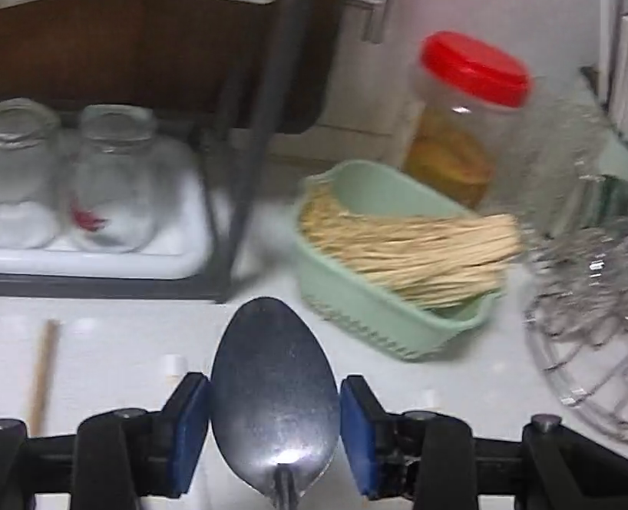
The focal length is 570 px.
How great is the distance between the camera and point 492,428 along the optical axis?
14.22 inches

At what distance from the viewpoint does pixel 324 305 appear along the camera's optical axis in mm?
374

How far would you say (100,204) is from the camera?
0.352 m

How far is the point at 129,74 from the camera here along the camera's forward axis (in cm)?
34.4

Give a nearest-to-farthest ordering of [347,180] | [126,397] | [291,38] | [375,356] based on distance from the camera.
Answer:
[291,38] < [126,397] < [375,356] < [347,180]

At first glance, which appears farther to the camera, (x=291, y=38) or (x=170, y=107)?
(x=170, y=107)

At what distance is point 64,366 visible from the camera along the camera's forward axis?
30.0 centimetres

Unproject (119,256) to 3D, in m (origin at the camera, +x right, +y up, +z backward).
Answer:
(-0.120, -0.001, -0.341)

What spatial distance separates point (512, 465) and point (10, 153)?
323 millimetres

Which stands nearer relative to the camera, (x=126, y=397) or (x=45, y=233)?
(x=126, y=397)

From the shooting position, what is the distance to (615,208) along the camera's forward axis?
1.578 ft

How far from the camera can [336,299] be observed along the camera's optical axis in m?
0.361

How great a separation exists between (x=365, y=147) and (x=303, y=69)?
0.540 feet

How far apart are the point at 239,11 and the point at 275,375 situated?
10.35 inches

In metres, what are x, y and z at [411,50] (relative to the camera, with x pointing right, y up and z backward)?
(0.085, 0.174, -0.467)

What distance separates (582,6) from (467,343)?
1.092 feet

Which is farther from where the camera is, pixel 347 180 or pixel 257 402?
pixel 347 180

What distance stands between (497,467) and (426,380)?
0.947 feet

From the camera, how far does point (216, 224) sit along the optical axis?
0.408 m

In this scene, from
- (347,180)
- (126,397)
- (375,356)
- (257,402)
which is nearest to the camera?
(257,402)

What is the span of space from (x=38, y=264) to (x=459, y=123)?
31.0 centimetres

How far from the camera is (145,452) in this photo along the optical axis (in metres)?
0.101

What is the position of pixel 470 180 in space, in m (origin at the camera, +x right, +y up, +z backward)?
(0.122, 0.058, -0.436)
